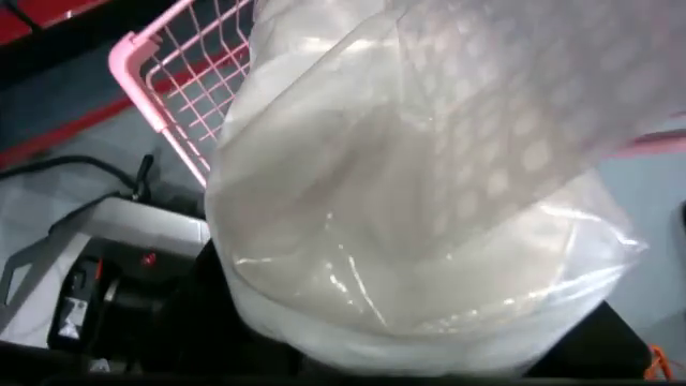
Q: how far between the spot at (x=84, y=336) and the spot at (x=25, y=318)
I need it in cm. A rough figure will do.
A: Around 13 cm
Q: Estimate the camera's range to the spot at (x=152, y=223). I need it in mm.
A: Around 807 mm
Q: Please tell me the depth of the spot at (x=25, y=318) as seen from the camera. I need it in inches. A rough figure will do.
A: Around 32 in
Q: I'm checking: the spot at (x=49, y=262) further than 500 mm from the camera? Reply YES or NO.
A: YES
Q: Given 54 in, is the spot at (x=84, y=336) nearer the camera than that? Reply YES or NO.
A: YES
